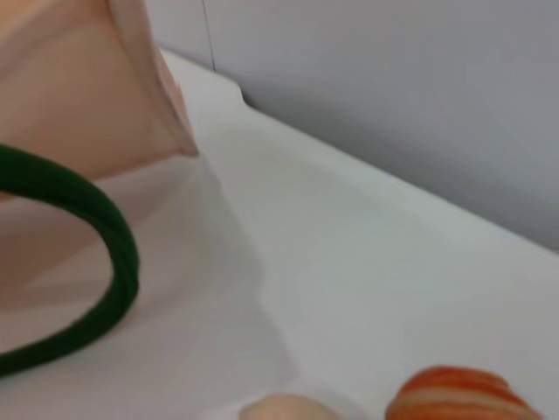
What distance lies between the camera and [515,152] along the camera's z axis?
413 millimetres

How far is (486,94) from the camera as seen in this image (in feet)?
1.327

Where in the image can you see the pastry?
(285, 408)

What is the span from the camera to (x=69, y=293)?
0.391 meters

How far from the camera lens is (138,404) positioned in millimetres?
317

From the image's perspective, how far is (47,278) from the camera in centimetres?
40.3

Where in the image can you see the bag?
(79, 87)

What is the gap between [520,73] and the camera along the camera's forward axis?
14.87 inches

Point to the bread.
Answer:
(458, 395)

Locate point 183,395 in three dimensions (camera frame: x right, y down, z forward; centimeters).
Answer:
(-6.1, 11.0, 31.8)

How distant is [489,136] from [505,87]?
4.3 cm

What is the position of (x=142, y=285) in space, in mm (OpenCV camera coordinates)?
(-104, 54, 388)

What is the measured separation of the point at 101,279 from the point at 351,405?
0.680 feet

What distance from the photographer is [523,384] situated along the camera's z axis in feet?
1.008

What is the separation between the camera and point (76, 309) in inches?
14.92

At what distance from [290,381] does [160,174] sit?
0.248 metres

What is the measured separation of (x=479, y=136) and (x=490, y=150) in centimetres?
1.4
